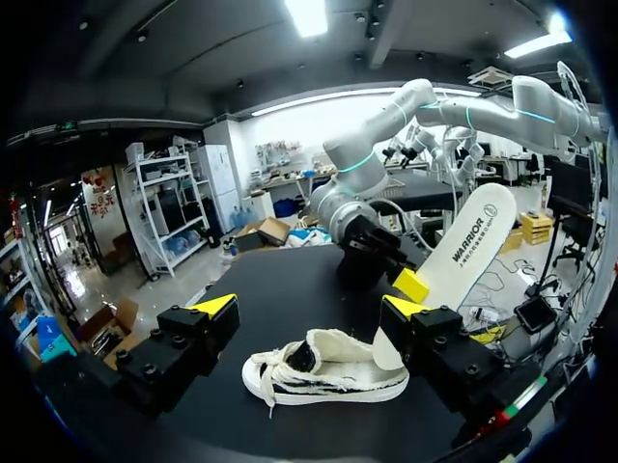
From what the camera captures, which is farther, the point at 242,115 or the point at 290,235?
the point at 242,115

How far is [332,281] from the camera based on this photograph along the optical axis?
537 mm

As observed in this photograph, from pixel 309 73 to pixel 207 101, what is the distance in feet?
7.565

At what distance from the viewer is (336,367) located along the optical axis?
271 millimetres

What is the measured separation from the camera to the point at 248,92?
3.819 m

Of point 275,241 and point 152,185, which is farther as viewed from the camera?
point 152,185

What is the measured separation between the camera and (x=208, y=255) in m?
3.057

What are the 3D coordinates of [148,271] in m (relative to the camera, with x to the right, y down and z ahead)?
(-2.539, 0.711, 2.384)

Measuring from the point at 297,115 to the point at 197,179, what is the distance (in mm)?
2726

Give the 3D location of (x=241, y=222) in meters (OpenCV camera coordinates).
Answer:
(-1.365, -0.075, 3.889)

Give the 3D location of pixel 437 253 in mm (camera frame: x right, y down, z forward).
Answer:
(140, 30, 192)

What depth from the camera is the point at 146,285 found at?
224.7cm

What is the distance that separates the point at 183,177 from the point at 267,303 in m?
3.601

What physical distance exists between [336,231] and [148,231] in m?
3.195

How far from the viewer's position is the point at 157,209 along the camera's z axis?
2288 millimetres

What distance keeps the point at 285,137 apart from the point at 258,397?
16.356ft

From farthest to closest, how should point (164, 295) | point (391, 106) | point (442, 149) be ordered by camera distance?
point (164, 295)
point (442, 149)
point (391, 106)

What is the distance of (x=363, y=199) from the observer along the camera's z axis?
0.458 m

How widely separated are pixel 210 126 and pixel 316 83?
2.619 m

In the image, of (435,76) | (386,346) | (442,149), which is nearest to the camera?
(386,346)

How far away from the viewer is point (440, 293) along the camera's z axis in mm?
169

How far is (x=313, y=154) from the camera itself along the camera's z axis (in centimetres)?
463.0

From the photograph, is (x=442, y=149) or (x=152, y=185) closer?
(x=442, y=149)
